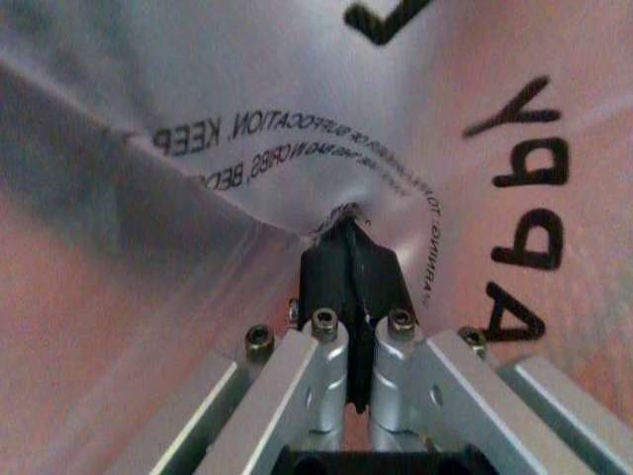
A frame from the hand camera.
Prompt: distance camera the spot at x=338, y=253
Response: 0.119 metres

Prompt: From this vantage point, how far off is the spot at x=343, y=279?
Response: 0.109 metres

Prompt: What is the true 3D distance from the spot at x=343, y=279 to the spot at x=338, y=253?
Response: 0.012 metres

